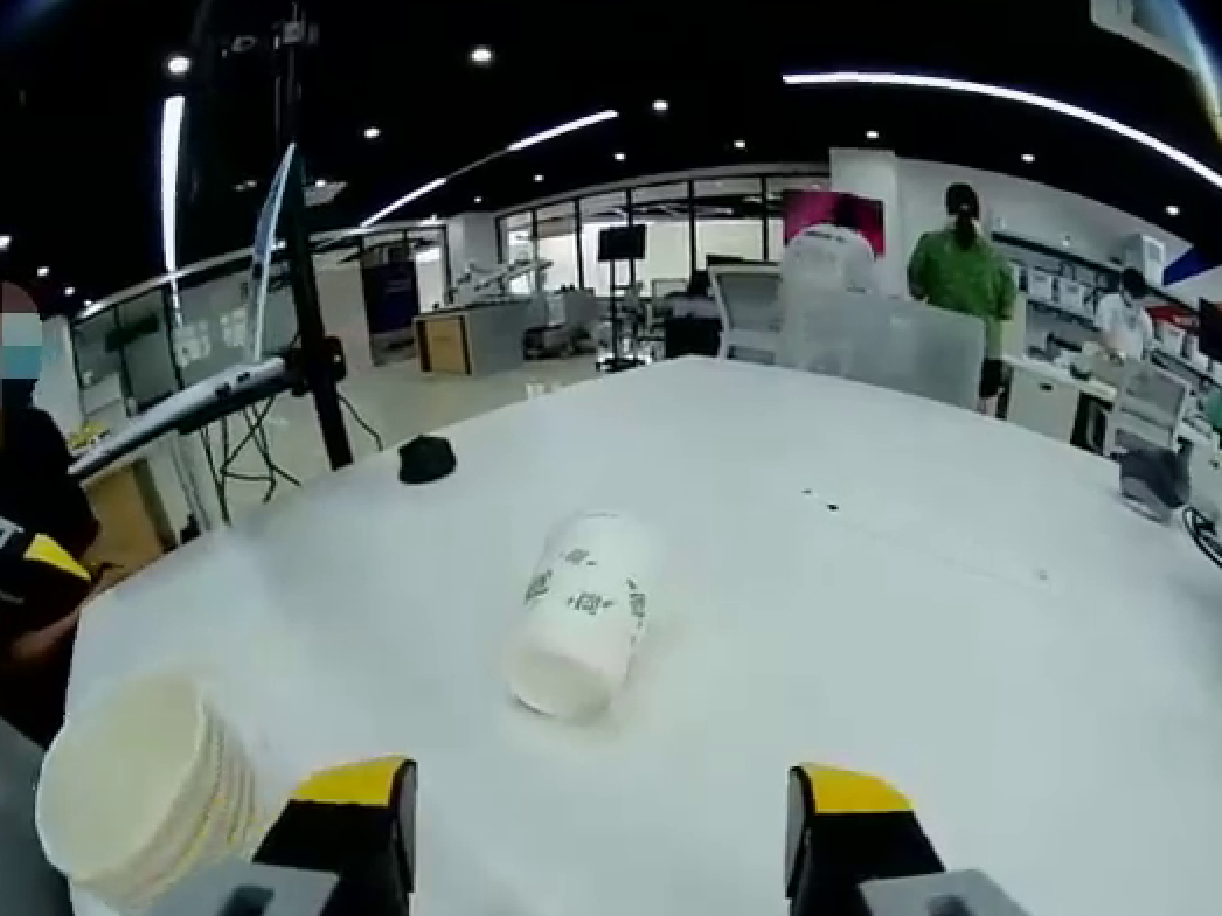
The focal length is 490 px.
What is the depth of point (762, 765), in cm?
19.0
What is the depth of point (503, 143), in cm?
366.4
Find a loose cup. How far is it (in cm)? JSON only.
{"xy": [580, 615], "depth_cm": 20.7}
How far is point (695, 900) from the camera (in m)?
0.139
